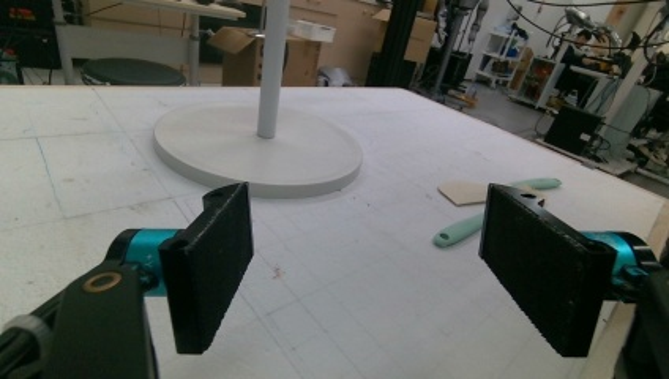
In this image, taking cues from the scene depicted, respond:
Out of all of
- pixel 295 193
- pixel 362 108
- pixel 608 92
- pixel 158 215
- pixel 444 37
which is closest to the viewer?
pixel 158 215

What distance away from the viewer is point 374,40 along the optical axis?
3.38m

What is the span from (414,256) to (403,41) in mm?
1496

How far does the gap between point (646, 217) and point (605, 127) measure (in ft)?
9.74

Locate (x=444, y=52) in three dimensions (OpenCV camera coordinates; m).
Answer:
(1.114, -1.389, 3.476)

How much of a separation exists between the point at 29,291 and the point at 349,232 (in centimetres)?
18.6

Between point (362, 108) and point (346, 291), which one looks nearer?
point (346, 291)

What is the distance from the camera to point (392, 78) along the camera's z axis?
1.61 m

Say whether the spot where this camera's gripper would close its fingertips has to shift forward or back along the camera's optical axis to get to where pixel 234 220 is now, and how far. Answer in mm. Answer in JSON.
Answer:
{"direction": "back", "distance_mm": 24}

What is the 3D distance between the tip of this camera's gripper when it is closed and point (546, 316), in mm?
57

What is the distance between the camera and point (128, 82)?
3.562 ft

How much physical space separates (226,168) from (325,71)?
268.4 cm

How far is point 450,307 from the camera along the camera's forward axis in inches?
8.45

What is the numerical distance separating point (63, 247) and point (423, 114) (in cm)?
55.8

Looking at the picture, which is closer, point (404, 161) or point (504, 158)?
point (404, 161)

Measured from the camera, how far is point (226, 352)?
159 mm

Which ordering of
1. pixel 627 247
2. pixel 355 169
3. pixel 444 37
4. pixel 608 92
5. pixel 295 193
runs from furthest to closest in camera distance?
pixel 444 37 → pixel 608 92 → pixel 355 169 → pixel 295 193 → pixel 627 247

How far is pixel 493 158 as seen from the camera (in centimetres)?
48.6

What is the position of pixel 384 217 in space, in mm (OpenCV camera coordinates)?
(42, 23, 290)

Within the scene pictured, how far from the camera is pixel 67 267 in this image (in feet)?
0.59

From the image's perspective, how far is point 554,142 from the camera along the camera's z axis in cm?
274.2

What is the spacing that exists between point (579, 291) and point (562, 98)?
14.771 feet

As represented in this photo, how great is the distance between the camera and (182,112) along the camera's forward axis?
368 millimetres

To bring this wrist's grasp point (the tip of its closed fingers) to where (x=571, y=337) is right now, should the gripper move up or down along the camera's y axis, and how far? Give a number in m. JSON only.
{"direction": "down", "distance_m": 0.024}

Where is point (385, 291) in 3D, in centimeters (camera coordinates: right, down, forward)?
(3.2, 6.4, 21.5)

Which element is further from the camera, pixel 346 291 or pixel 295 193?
pixel 295 193

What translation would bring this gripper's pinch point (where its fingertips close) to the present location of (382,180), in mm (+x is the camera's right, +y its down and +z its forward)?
(39, -16, 238)
